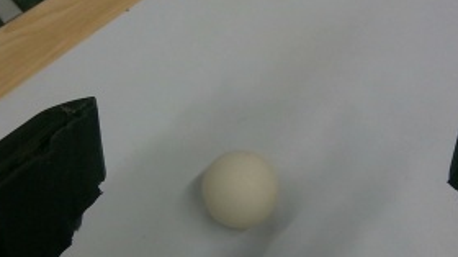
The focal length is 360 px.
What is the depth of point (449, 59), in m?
0.247
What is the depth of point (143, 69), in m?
0.259
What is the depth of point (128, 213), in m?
0.204
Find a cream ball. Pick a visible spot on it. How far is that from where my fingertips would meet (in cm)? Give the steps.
Where the fingertips would meet: pixel (273, 123), depth: about 11.4 cm
Cream ball: pixel (241, 190), depth: about 17.3 cm
Forward = object depth - fingertip depth = 17.3 - 11.4 = 5.9 cm
Right of the fingertips: about -1.1 cm
Down from the fingertips: about 3.6 cm
Straight-line distance = sqrt(forward^2 + right^2 + down^2) = sqrt(5.9^2 + (-1.1)^2 + 3.6^2) = 7.0 cm
